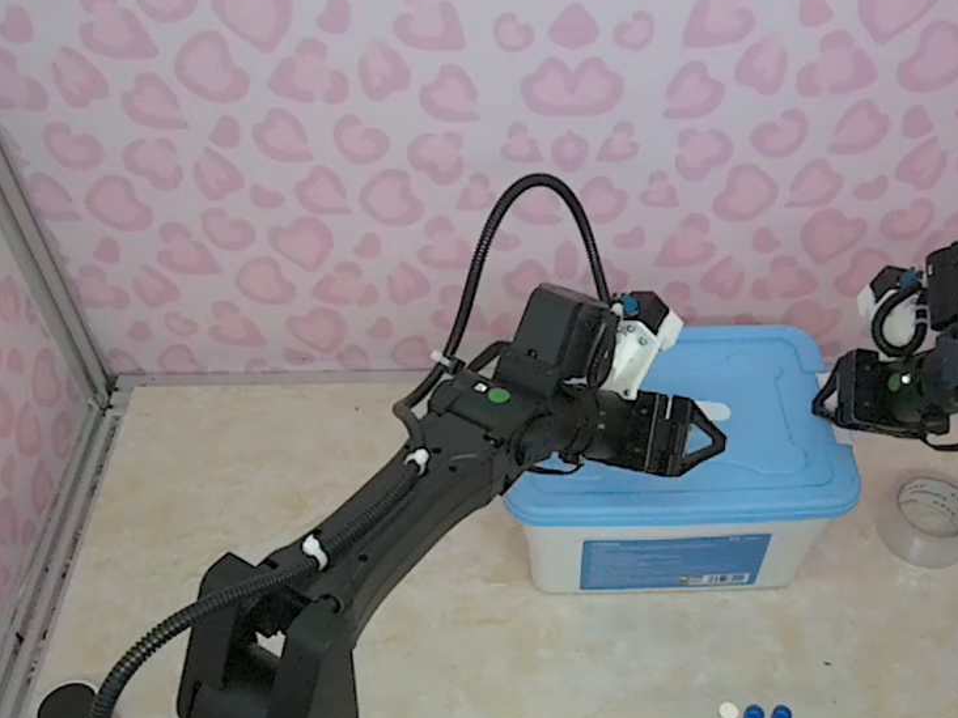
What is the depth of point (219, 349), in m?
1.235
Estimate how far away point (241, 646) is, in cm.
58.9
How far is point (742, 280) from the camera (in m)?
1.162
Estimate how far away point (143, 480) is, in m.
1.137
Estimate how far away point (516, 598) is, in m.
1.030
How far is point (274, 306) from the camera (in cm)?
118.0
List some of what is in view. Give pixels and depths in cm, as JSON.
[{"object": "cork stoppered test tube", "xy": [728, 713], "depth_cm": 76.9}, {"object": "clear tape roll", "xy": [931, 522], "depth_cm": 108.1}, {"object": "white plastic storage bin", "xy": [738, 556], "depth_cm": 95.6}]
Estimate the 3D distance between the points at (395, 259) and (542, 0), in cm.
33.3
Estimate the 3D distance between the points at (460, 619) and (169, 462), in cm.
41.3
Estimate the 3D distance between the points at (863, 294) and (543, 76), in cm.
37.8
